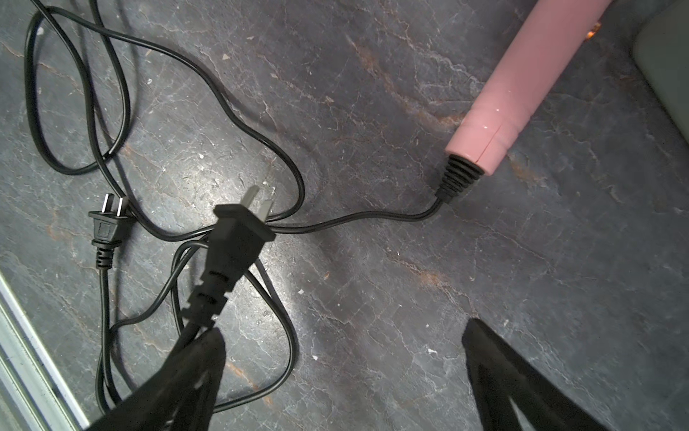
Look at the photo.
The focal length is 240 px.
The in-plane displacement between the gripper axis and the pink hair dryer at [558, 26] amounts to 12 centimeters to the right and 11 centimeters up.
The forward offset of the pink hair dryer from the gripper's fingertips along the gripper's pointing direction is 10 centimeters.
